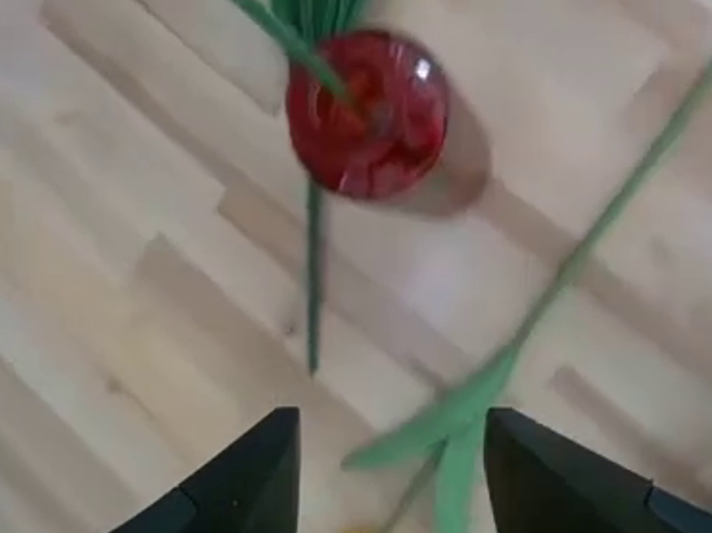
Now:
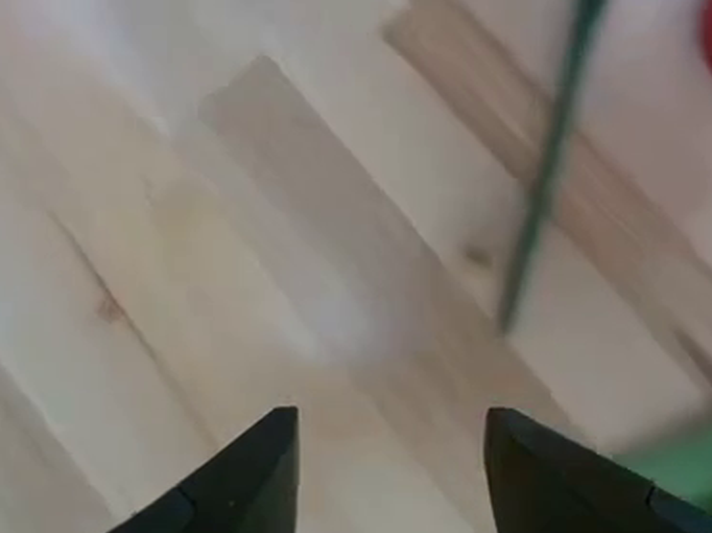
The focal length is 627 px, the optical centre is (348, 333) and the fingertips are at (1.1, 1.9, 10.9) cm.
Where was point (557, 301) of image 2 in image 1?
[338, 351]
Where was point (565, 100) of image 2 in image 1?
[314, 227]
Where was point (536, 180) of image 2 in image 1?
[312, 282]
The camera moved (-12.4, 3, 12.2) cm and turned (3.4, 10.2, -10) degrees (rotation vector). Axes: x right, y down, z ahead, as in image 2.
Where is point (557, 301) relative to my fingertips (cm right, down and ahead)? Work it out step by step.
Same point in image 1: (338, 351)
Lens distortion: small
Corrected for the turn = (338, 351) rotated by (-3.4, -10.2, 10) degrees = (219, 377)
Disparity in x = 219 - 557 = -338 px
Pixels from centre = 219 - 348 = -129 px
Depth = (focal length × move right - pixels from centre × move ahead) / disparity = (627 × (-12.4) - (-129) × 12.2) / (-338) = (-7774.8 - (-1573.8)) / (-338) = -6201 / (-338) = 18.3 cm
Right of the camera = (x - centre x) × depth / focal length = (557 - 348) × 18.3 / 627 = 6.1 cm
Down from the camera = (y - centre y) × depth / focal length = (301 - 333) × 18.3 / 627 = -0.9 cm
From the fingertips = (right, down, depth) - fingertips = (6.1, -0.9, 18.3) - (1.1, 1.9, 10.9) = (5.0, -2.8, 7.4) cm
Is that point where the fingertips would close? no
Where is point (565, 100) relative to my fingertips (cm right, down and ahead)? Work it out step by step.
Same point in image 1: (314, 227)
Lens distortion: small
Corrected for the turn = (314, 227) rotated by (-3.4, -10.2, 10) degrees = (217, 249)
Disparity in x = 217 - 565 = -348 px
Pixels from centre = 217 - 348 = -131 px
Depth = (focal length × move right - pixels from centre × move ahead) / disparity = (627 × (-12.4) - (-131) × 12.2) / (-348) = (-7774.8 - (-1598.2)) / (-348) = -6176.6 / (-348) = 17.7 cm
Right of the camera = (x - centre x) × depth / focal length = (565 - 348) × 17.7 / 627 = 6.1 cm
Down from the camera = (y - centre y) × depth / focal length = (100 - 333) × 17.7 / 627 = -6.6 cm
From the fingertips = (right, down, depth) - fingertips = (6.1, -6.6, 17.7) - (1.1, 1.9, 10.9) = (5.0, -8.5, 6.8) cm
Is that point where the fingertips would close? no
